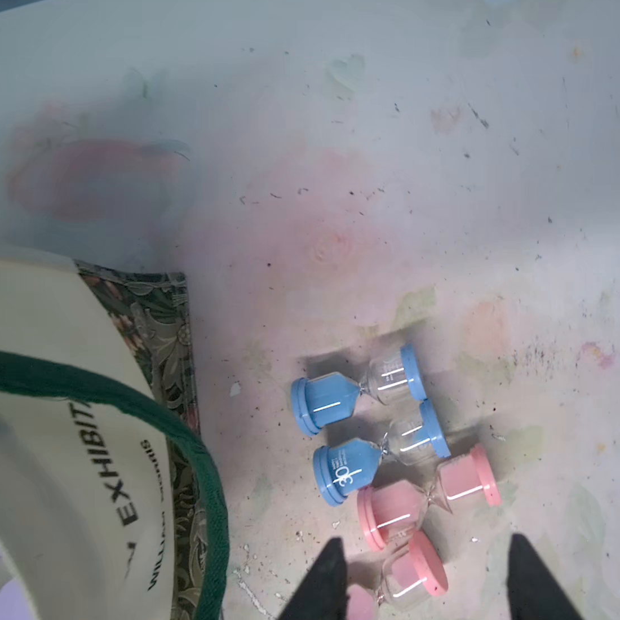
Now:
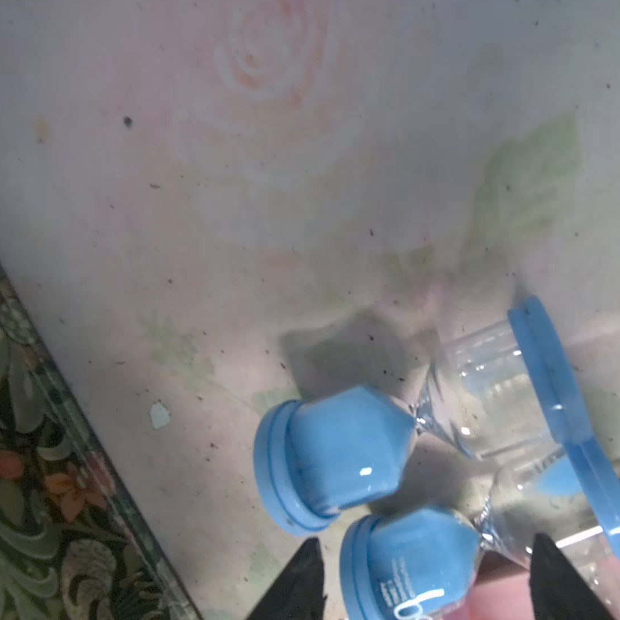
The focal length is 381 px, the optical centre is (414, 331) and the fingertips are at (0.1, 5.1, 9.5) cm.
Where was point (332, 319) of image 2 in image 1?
[331, 350]
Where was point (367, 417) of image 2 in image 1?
[339, 383]
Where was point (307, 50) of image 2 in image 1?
[343, 253]
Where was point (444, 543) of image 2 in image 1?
[364, 451]
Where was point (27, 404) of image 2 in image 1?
[169, 375]
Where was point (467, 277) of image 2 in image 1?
[390, 339]
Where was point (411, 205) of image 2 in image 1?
[372, 308]
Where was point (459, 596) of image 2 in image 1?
[368, 480]
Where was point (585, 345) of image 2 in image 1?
[437, 374]
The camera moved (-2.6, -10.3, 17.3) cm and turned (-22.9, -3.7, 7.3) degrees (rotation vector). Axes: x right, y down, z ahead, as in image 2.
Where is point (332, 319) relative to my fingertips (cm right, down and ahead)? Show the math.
Match in image 1: (331, 350)
Lens distortion: small
Corrected for the turn = (331, 350) rotated by (22.9, 3.7, -7.3) degrees = (346, 203)
Shift in y = 203 - 319 = -116 px
Pixels from centre = 203 - 331 = -128 px
Depth = (focal length * move down - pixels from centre * move ahead) / shift = (381 * (-10.3) - (-128) * 17.3) / (-116) = (-3924.3 - (-2214.4)) / (-116) = -1709.9 / (-116) = 14.7 cm
Right of the camera = (x - centre x) * depth / focal length = (332 - 414) * 14.7 / 381 = -3.2 cm
Down from the camera = (y - centre y) * depth / focal length = (319 - 331) * 14.7 / 381 = -0.5 cm
From the fingertips = (right, down, depth) - fingertips = (-3.2, -0.5, 14.7) - (0.1, 5.1, 9.5) = (-3.3, -5.6, 5.2) cm
Between the fingers? no
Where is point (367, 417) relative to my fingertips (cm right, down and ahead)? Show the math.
Match in image 1: (339, 383)
Lens distortion: small
Corrected for the turn = (339, 383) rotated by (22.9, 3.7, -7.3) degrees = (361, 236)
Shift in y = 236 - 417 = -181 px
Pixels from centre = 236 - 331 = -95 px
Depth = (focal length * move down - pixels from centre * move ahead) / shift = (381 * (-10.3) - (-95) * 17.3) / (-181) = (-3924.3 - (-1643.5)) / (-181) = -2280.8 / (-181) = 12.6 cm
Right of the camera ≈ -1.6 cm
Down from the camera ≈ 2.7 cm
From the fingertips = (right, down, depth) - fingertips = (-1.6, 2.7, 12.6) - (0.1, 5.1, 9.5) = (-1.7, -2.4, 3.1) cm
Between the fingers? no
